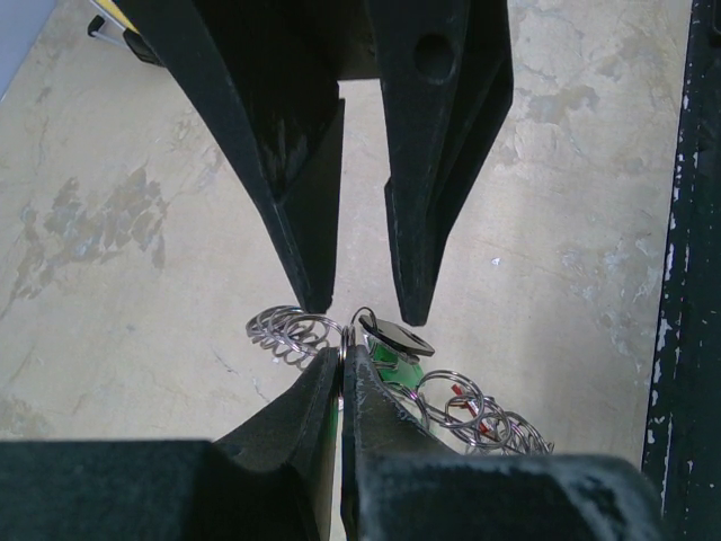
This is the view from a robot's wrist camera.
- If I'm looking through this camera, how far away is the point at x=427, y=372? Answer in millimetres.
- approx. 303 mm
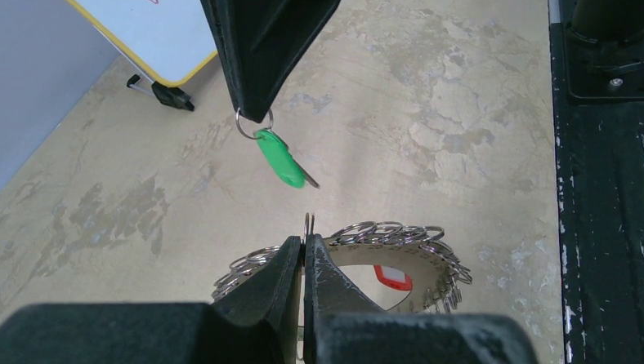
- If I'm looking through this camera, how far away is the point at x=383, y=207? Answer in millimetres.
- approx. 325 mm
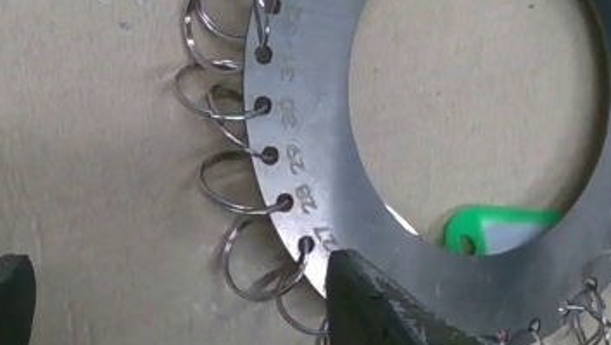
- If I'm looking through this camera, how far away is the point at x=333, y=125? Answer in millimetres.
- approx. 190 mm
